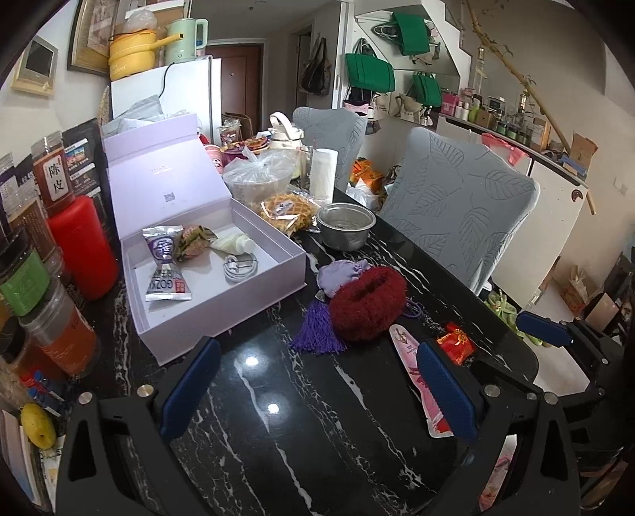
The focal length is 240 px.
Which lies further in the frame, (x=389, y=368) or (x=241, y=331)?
(x=241, y=331)

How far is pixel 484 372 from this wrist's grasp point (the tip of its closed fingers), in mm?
106

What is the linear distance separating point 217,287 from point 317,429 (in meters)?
0.23

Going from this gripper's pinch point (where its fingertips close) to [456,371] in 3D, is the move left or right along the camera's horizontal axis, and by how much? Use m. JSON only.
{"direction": "right", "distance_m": 0.055}

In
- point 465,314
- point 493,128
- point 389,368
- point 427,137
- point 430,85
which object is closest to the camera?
point 389,368

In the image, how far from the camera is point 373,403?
0.705ft

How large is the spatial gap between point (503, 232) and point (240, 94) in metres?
4.00

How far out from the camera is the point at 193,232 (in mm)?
319

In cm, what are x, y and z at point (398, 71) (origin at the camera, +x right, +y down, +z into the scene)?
(80.1, -191.5, 168.9)

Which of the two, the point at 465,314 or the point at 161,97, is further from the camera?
the point at 161,97

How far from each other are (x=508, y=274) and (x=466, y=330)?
4.824ft

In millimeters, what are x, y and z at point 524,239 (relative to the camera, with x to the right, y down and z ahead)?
(1328, -187, 1127)

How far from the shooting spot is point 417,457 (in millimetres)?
166

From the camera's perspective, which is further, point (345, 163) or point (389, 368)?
point (345, 163)

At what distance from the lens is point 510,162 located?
949 mm

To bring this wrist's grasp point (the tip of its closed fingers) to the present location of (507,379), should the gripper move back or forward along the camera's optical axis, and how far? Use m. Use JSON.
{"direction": "back", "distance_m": 0.036}

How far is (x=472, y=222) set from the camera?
528mm

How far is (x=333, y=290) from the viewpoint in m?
0.31

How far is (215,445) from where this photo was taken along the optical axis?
0.17 m

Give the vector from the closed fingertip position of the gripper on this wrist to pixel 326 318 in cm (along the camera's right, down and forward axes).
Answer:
(1.2, 2.4, 15.7)

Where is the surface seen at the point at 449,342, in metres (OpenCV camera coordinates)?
(0.152, 0.084, 0.240)

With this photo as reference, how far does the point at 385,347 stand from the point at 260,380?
0.15m

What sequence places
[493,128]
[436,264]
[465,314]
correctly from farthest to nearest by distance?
[493,128] > [436,264] > [465,314]

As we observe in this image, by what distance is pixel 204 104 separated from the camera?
0.81m

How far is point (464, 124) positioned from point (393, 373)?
1.75m

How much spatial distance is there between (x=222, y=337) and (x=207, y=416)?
0.10 m

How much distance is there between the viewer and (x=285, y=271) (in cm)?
29.5
